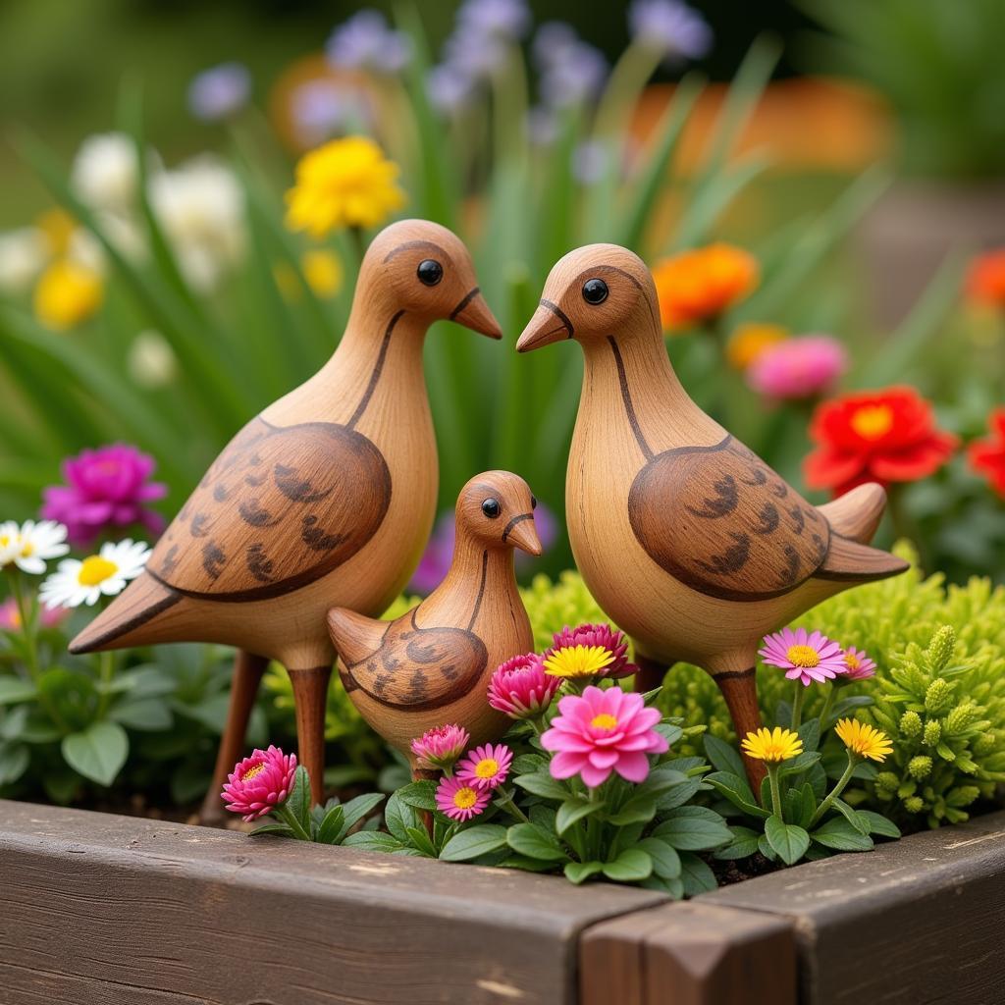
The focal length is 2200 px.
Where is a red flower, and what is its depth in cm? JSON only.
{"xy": [875, 440], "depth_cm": 106.8}
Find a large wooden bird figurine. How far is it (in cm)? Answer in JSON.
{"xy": [311, 498], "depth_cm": 87.7}
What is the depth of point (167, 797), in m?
1.056
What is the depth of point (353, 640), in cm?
87.7
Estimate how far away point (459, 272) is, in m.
0.898
